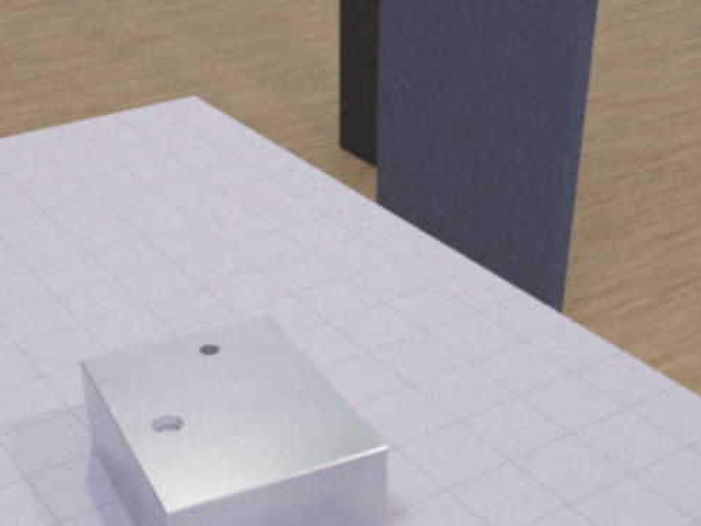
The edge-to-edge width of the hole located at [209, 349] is 0.006 m.
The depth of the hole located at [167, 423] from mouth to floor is 0.003 m.
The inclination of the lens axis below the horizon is 28 deg.
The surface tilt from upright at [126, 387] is 90 deg.
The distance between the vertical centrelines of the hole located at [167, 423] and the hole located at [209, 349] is 0.038 m.
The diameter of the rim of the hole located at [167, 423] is 0.009 m.
